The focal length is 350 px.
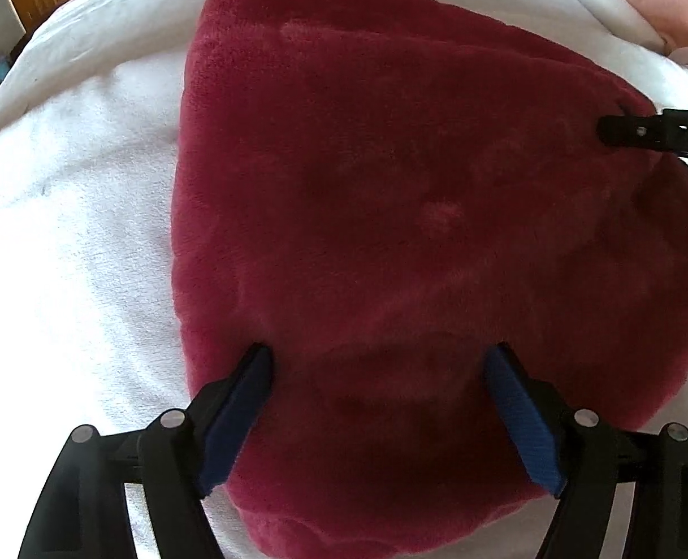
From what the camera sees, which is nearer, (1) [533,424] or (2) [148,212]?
(1) [533,424]

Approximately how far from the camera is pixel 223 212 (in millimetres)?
115

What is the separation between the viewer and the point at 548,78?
0.451 feet

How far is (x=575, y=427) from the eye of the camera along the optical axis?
64mm

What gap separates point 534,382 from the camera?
86 millimetres

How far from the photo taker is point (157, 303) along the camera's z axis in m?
0.17

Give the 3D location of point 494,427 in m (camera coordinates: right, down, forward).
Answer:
(0.056, 0.058, 0.116)

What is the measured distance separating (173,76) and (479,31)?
0.20 meters

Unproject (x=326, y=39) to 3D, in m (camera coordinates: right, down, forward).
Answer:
(-0.010, -0.103, 0.125)

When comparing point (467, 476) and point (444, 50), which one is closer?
point (467, 476)

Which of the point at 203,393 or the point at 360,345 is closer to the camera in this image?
the point at 203,393

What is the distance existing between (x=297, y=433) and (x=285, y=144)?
0.10 meters

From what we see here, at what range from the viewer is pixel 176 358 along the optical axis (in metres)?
0.17

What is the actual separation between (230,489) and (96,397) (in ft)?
0.38

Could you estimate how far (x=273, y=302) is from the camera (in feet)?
0.37

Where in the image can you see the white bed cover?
(61, 233)

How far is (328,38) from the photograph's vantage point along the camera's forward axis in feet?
0.41

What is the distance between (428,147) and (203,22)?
12.5 centimetres
